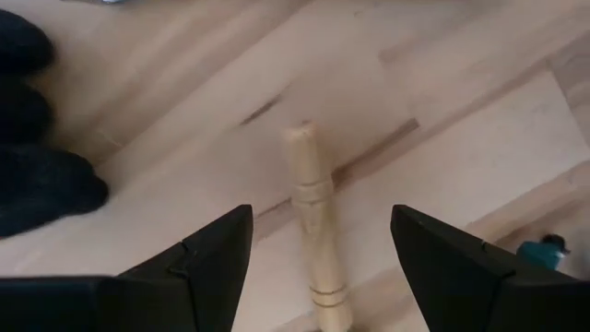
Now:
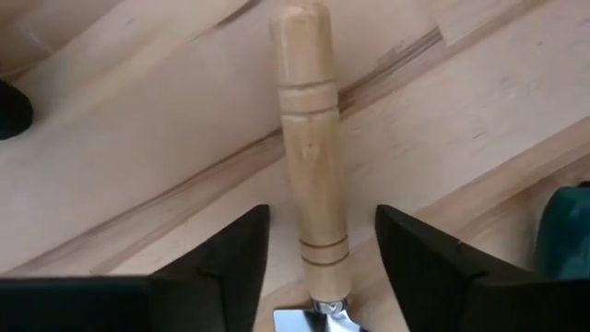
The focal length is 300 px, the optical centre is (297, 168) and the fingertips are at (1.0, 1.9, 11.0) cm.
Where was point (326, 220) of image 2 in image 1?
[328, 274]
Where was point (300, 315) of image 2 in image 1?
out of view
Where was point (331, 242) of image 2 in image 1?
[332, 289]
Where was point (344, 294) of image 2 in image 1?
[346, 326]
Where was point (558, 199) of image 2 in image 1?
[521, 252]
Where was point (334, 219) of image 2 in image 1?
[334, 273]
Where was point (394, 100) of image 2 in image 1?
[383, 173]
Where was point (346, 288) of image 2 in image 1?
[347, 321]
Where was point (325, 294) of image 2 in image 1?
[330, 327]
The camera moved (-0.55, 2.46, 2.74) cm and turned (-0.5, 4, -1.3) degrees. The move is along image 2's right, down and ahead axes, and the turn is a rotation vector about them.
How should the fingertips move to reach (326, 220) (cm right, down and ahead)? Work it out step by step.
Match in image 1: (328, 274)
Lens distortion: small
Corrected for the turn = (328, 274) rotated by (0.5, -4, 1.3) degrees = (305, 271)
Parallax in y = 271 - 220 = 51 px
Pixels from centre = 271 - 168 = 103 px
Depth = (focal length * move down - pixels from centre * move ahead) / parallax = (300 * 2.46 - 103 * 2.74) / 51 = (738 - 282.22) / 51 = 455.78 / 51 = 8.9 cm
Right of the camera = (x - centre x) * depth / focal length = (326 - 297) * 8.9 / 300 = 0.9 cm
Down from the camera = (y - centre y) * depth / focal length = (220 - 168) * 8.9 / 300 = 1.5 cm
Offset = (right, down, depth) - fingertips = (0.9, 1.5, 8.9) - (1.0, 1.9, 11.0) = (-0.1, -0.4, -2.1) cm
Between the fingers? maybe
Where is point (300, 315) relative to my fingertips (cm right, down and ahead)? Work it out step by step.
Match in image 1: out of view, so can't triangulate
Depth: about 11.8 cm
Right of the camera = (x - centre x) * depth / focal length = (300 - 297) * 11.8 / 300 = 0.1 cm
Down from the camera = (y - centre y) * depth / focal length = (315 - 168) * 11.8 / 300 = 5.8 cm
Offset = (right, down, depth) - fingertips = (0.1, 5.8, 11.8) - (1.0, 1.9, 11.0) = (-0.9, 3.9, 0.8) cm
Between the fingers? no
